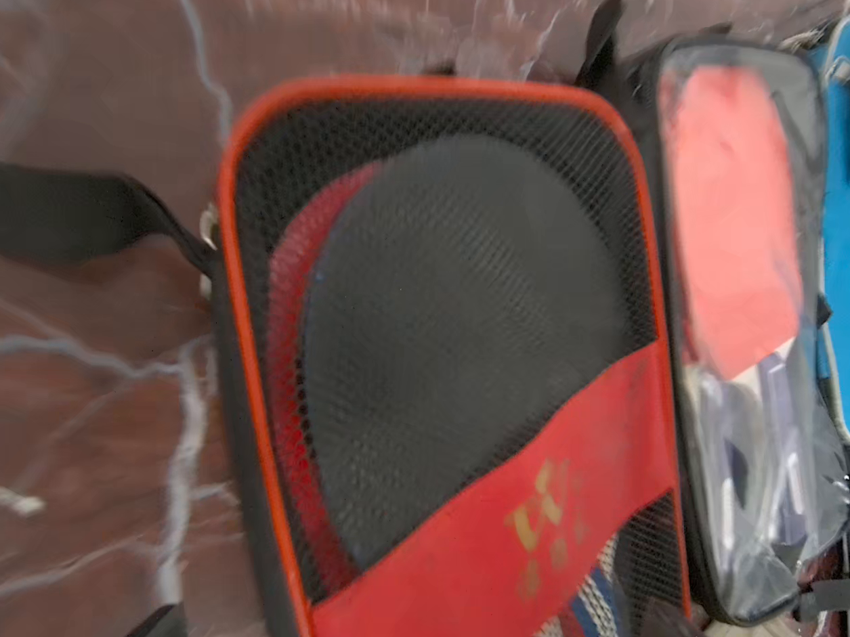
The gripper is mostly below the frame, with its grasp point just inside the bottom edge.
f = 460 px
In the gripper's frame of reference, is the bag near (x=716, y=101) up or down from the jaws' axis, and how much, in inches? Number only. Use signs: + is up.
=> 3.9
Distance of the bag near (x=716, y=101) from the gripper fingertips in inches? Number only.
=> 10.6
